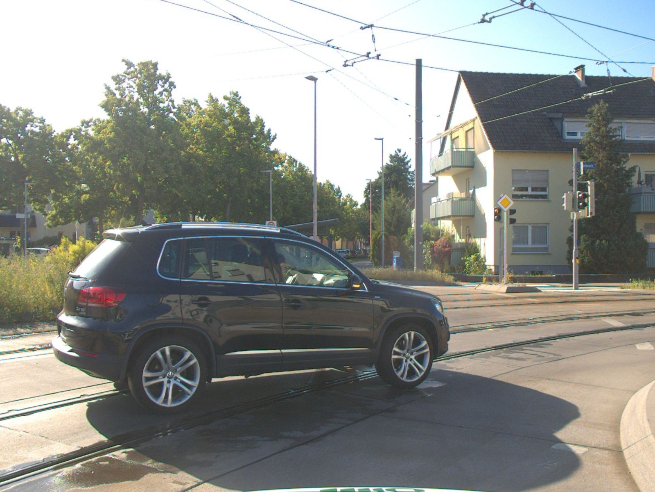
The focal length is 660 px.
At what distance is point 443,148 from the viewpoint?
147ft

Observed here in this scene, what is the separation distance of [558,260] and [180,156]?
2471 cm

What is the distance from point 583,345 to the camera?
987 cm

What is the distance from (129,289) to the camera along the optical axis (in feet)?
19.0

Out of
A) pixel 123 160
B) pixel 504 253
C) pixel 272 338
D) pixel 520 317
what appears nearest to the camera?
pixel 272 338

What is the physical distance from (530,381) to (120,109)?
137 ft

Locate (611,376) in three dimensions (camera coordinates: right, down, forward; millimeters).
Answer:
(3375, 1473, 7802)

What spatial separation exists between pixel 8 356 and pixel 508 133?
31.4m

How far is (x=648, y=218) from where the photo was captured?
119ft

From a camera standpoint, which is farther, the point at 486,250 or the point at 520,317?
the point at 486,250

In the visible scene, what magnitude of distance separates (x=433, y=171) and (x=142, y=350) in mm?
37972

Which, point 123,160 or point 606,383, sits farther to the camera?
point 123,160

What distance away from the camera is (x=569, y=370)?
8200 mm

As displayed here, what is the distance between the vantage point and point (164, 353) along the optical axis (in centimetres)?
592

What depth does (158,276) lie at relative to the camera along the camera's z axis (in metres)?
5.86

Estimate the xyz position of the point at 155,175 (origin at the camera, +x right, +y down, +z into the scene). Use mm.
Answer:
(-10919, -4255, 42204)

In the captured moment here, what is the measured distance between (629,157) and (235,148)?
1125 inches

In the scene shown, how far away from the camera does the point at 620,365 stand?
853 cm

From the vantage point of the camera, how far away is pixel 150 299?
19.2 feet

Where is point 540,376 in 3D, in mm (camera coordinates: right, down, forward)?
(2531, 1479, 7809)

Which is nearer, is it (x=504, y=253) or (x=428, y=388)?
(x=428, y=388)

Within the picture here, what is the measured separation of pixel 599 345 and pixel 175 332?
6.87m

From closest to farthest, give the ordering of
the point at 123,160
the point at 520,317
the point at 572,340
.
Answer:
the point at 572,340 → the point at 520,317 → the point at 123,160
